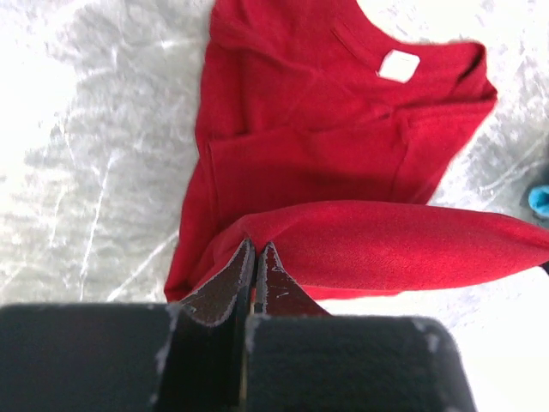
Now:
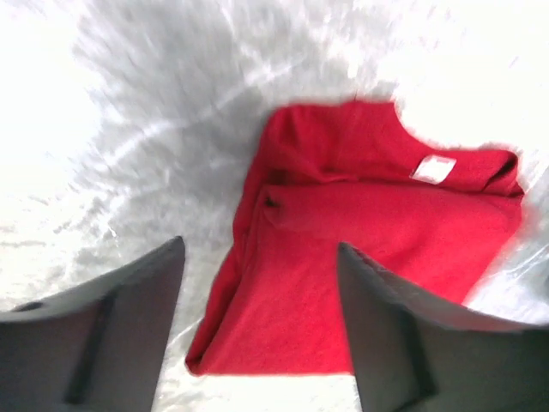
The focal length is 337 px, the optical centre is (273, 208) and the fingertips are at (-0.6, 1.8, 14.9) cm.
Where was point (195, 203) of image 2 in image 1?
[150, 93]
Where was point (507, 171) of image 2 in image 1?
[475, 67]
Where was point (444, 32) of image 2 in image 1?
out of view
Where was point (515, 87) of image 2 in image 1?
out of view
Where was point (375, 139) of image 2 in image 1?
[333, 27]
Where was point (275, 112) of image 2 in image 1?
out of view
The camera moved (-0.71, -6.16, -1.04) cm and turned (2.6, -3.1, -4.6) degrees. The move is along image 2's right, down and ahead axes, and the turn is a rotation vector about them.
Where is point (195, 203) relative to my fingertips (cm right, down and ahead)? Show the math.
Same point in image 1: (150, 93)
Lens distortion: small
Corrected for the turn = (150, 93) rotated by (-2.6, 3.1, 4.6) degrees = (181, 103)
Parallax in y = 103 − 203 = -100 px
Pixels from centre = 103 − 208 = -105 px
Depth = (focal length × move down − pixels from centre × move ahead) / parallax = (337 × (-6.16) − (-105) × (-1.04)) / (-100) = (-2075.92 − 109.2) / (-100) = -2185.12 / (-100) = 21.9 cm
Right of the camera = (x − centre x) × depth / focal length = (195 − 273) × 21.9 / 337 = -5.1 cm
Down from the camera = (y − centre y) × depth / focal length = (203 − 208) × 21.9 / 337 = -0.3 cm
From the fingertips = (right, down, depth) − fingertips = (-5.1, -0.3, 21.9) − (-0.6, 1.8, 14.9) = (-4.5, -2.1, 7.0) cm
Is that point where the fingertips would close? no
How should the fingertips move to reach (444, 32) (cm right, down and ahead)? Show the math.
Same point in image 1: out of view, so can't triangulate
Estimated depth ≈ 21.7 cm
Right of the camera ≈ 11.2 cm
Down from the camera ≈ -11.5 cm
From the fingertips = (right, down, depth) − fingertips = (11.2, -11.5, 21.7) − (-0.6, 1.8, 14.9) = (11.8, -13.3, 6.8) cm
Is that point where the fingertips would close? no
